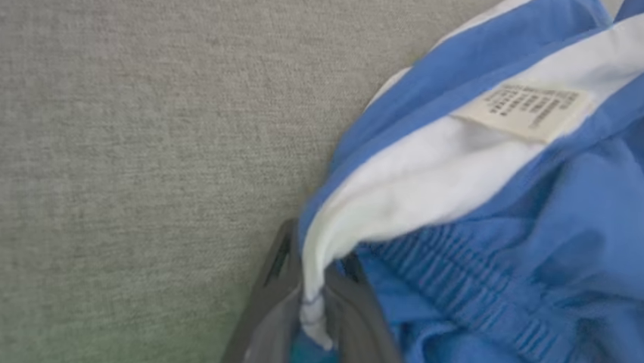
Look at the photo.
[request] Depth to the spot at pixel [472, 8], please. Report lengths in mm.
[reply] approximately 202 mm
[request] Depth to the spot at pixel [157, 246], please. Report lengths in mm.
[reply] approximately 95 mm
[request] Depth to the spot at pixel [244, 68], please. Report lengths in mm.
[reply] approximately 127 mm
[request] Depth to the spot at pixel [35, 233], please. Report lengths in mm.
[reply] approximately 84 mm
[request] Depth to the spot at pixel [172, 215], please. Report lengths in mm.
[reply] approximately 99 mm
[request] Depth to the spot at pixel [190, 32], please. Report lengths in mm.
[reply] approximately 123 mm
